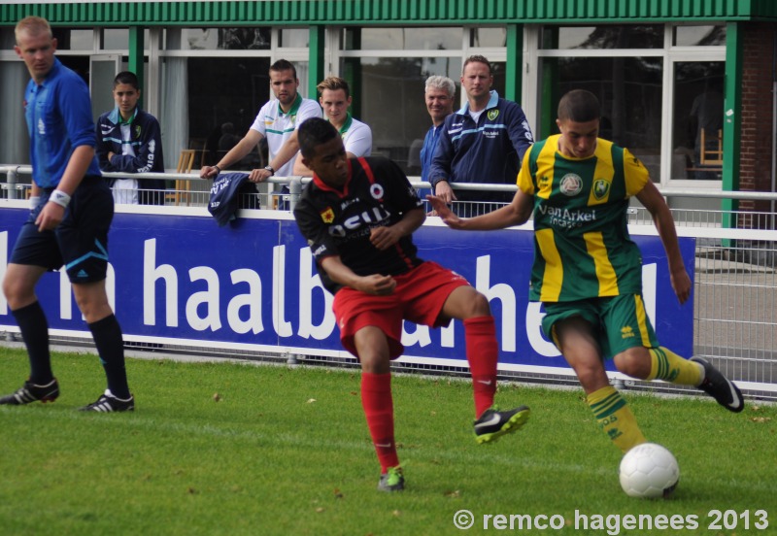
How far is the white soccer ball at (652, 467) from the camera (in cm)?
1185.9
